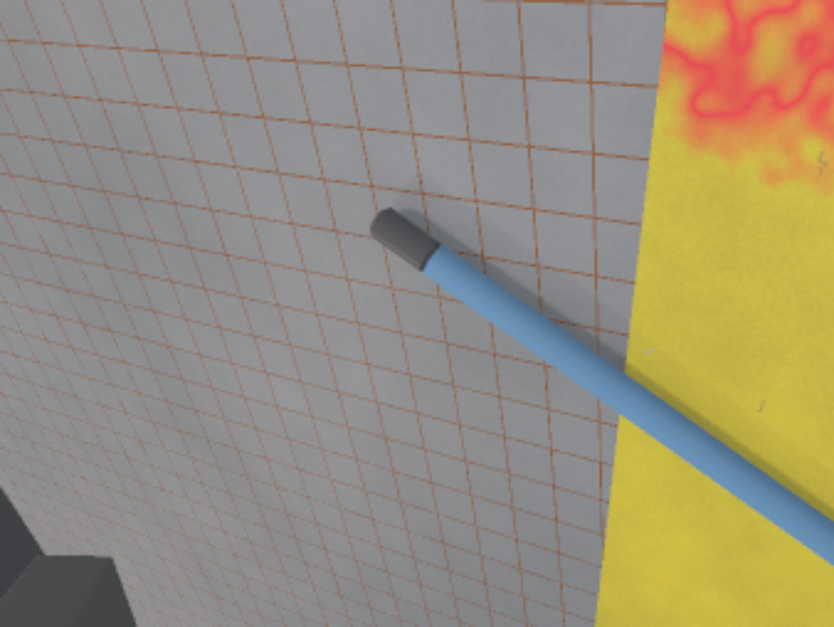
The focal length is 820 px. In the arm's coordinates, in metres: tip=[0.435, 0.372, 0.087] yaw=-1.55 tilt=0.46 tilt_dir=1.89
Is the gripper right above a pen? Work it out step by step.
Pen: at (640, 406)
Where the gripper would land: (677, 317)
Gap right in the image ≈ -0.003 m
Gap up in the image ≈ -0.018 m
Image right, in the arm's axes = (cos(yaw), sin(yaw)) = (cos(-1.55), sin(-1.55)) = (0.021, -1.000)
Image up, in the arm's axes = (-sin(yaw), cos(yaw)) = (1.000, 0.021)
Move = gap right * image right + gap up * image up = -0.003 * (0.021, -1.000) + (-0.018) * (1.000, 0.021) = (-0.018, 0.003) m
New position = tip + move = (0.435, 0.372) + (-0.018, 0.003) = (0.417, 0.375) m
Length of the move = sqrt((-0.018)^2 + 0.003^2) = 0.018 m
Lined up (within 0.02 m)? 0.018 < 0.02, so yes
